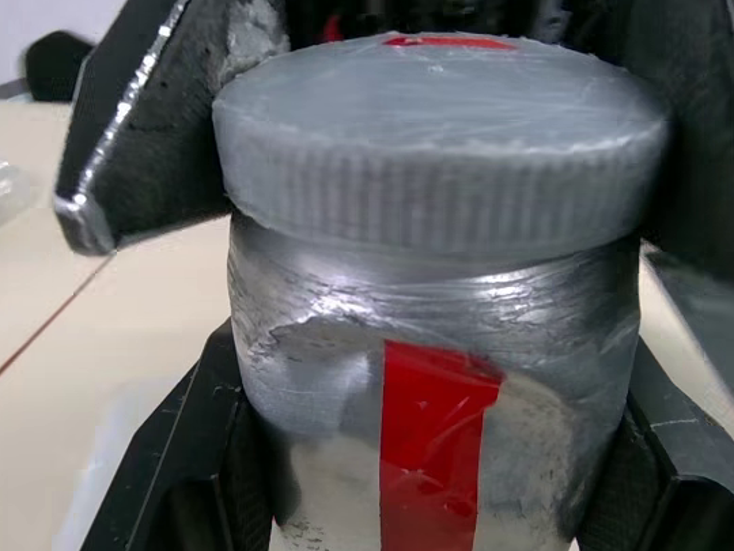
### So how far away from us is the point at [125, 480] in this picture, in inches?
~2.3 in

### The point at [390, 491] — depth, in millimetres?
~61 mm

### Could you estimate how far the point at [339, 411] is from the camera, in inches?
~2.3 in

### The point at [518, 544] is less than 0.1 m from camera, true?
Yes

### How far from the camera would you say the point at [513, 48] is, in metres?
~0.072 m

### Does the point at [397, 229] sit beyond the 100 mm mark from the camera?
No

